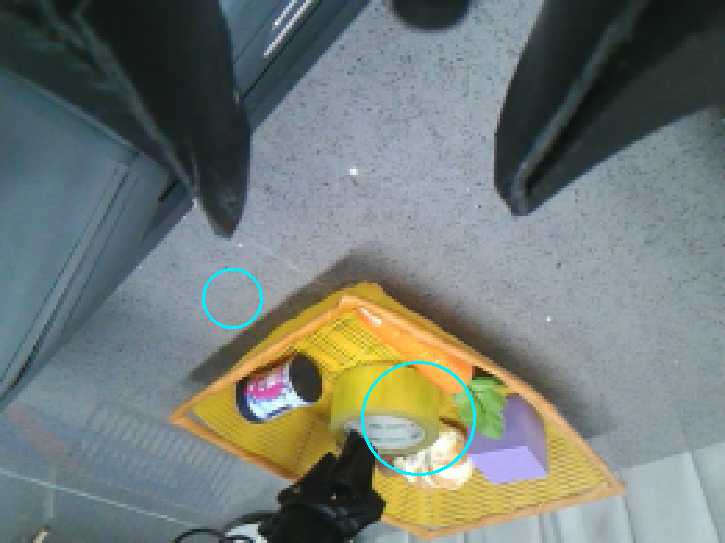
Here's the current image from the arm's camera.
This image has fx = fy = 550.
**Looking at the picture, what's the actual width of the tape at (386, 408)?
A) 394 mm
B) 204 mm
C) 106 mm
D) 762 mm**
C)

